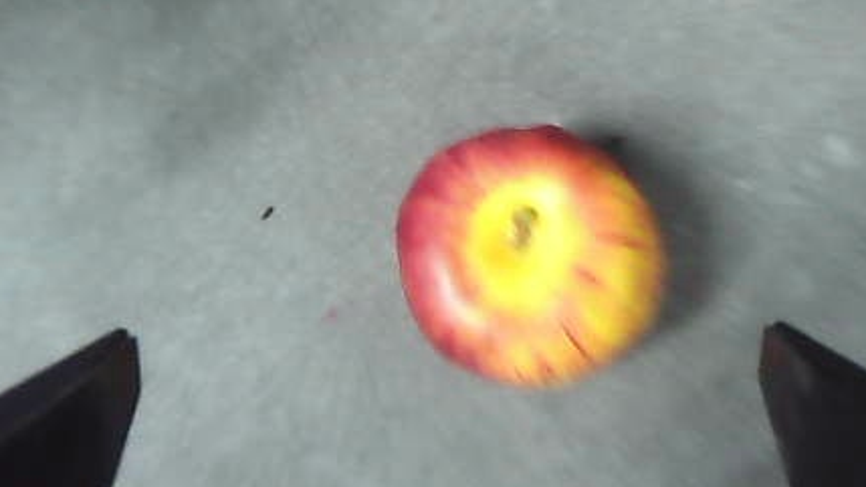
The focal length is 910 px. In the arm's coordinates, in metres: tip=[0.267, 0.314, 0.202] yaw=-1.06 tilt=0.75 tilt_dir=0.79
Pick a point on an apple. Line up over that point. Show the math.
Apple: at (529, 253)
Where the gripper would land: (586, 420)
Offset right in the image: about -0.006 m
Offset up in the image: about 0.038 m
Image right, in the arm's axes = (cos(yaw), sin(yaw)) = (cos(-1.06), sin(-1.06)) = (0.489, -0.872)
Image up, in the arm's axes = (-sin(yaw), cos(yaw)) = (0.872, 0.489)
Move = offset right * image right + offset up * image up = -0.006 * (0.489, -0.872) + 0.038 * (0.872, 0.489) = (0.030, 0.024) m
Target = tip + move = (0.267, 0.314) + (0.030, 0.024) = (0.297, 0.338) m
Distance to move = sqrt(0.030^2 + 0.024^2) = 0.038 m
Lined up to begin with (within 0.02 m)? 0.038 >= 0.02, so no
